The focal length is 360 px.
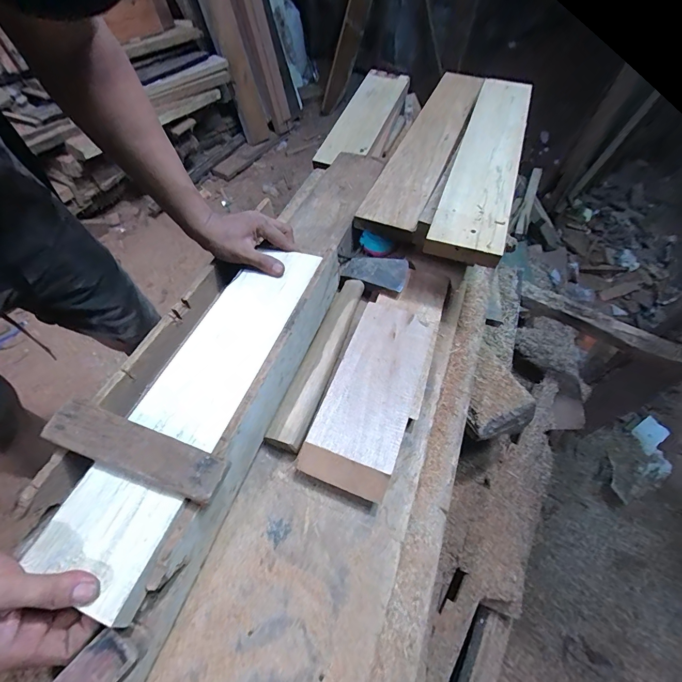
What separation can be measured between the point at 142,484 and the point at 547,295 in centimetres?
91.6

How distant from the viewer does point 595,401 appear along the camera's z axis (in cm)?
109.7

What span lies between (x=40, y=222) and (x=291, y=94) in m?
2.093

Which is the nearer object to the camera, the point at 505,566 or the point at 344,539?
the point at 344,539

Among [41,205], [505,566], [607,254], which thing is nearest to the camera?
[41,205]

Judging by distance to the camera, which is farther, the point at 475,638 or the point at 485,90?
the point at 485,90

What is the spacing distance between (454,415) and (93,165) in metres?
1.537

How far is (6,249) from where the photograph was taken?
0.460 meters

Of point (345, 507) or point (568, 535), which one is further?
point (568, 535)

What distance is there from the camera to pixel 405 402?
17.86 inches

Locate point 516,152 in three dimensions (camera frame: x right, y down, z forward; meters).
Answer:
(0.338, -0.361, 0.695)

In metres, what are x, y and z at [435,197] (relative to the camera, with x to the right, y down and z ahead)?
(0.159, -0.243, 0.610)

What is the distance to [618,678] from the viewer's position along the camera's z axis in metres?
1.009

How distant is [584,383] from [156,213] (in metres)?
1.781

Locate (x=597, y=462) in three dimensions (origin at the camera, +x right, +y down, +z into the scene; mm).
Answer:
(950, 448, 1340)

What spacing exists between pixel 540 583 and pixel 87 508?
1.329 metres

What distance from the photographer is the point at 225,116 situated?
190.8 cm

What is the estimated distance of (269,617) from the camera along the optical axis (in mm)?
362

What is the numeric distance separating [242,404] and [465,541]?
2.209 ft

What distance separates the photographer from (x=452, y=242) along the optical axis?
0.514m

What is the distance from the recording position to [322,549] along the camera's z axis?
1.318 ft

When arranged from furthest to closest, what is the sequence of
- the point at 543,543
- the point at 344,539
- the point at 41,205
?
the point at 543,543 → the point at 41,205 → the point at 344,539

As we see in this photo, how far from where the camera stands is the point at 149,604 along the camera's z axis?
31.9 cm
